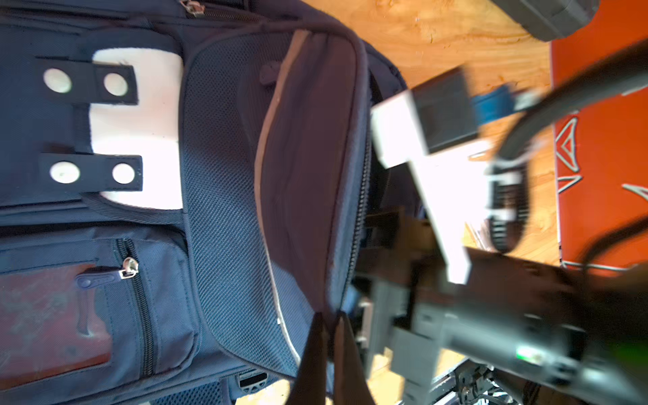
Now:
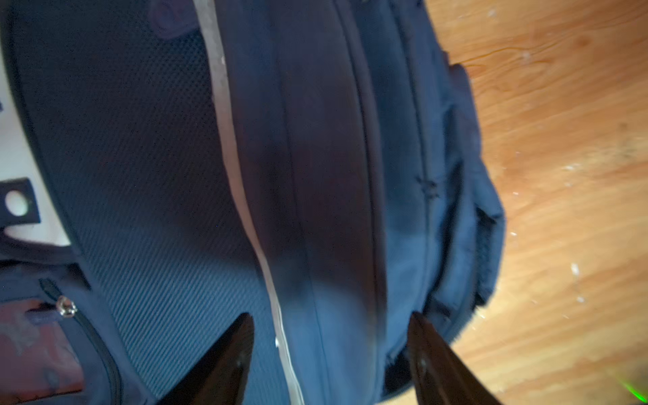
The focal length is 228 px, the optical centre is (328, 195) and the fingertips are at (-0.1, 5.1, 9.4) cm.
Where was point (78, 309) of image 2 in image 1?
[139, 270]
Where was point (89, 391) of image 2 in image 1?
[115, 361]
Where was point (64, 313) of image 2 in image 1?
[125, 274]
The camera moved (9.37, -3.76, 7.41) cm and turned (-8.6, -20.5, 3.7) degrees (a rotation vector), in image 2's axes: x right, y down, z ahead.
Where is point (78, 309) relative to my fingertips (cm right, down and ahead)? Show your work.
Match in image 1: (139, 270)
Lens distortion: small
Without the rotation = (139, 270) rotated by (8.6, 20.5, -3.7) degrees = (256, 231)
Parallax in x = 256 - 78 = 178 px
Pixels from centre = 256 - 328 = -72 px
Depth = (focal length · move right - pixels from centre · move ahead) / parallax = (228 · 9.37 - (-72) · 7.41) / 178 = (2136.36 - (-533.52)) / 178 = 2669.88 / 178 = 15.0 cm
Right of the camera ≈ -16.6 cm
Down from the camera ≈ 7.1 cm
From the fingertips = (right, down, depth) - fingertips = (-16.6, 7.1, 15.0) - (-0.1, 5.1, 9.4) = (-16.5, 2.0, 5.6) cm
If I closed now, would that point be between the fingertips? no
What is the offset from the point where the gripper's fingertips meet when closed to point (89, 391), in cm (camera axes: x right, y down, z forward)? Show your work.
Match in image 1: (115, 361)
Lens distortion: small
Without the rotation = (115, 361) rotated by (8.6, 20.5, -3.7) degrees = (250, 295)
Parallax in x = 250 - 89 = 161 px
Pixels from centre = 250 - 328 = -78 px
Depth = (focal length · move right - pixels from centre · move ahead) / parallax = (228 · 9.37 - (-78) · 7.41) / 161 = (2136.36 - (-577.98)) / 161 = 2714.34 / 161 = 16.9 cm
Right of the camera ≈ -17.7 cm
Down from the camera ≈ 13.7 cm
From the fingertips = (right, down, depth) - fingertips = (-17.7, 13.7, 16.9) - (-0.1, 5.1, 9.4) = (-17.6, 8.6, 7.5) cm
If I closed now, would that point be between the fingertips? no
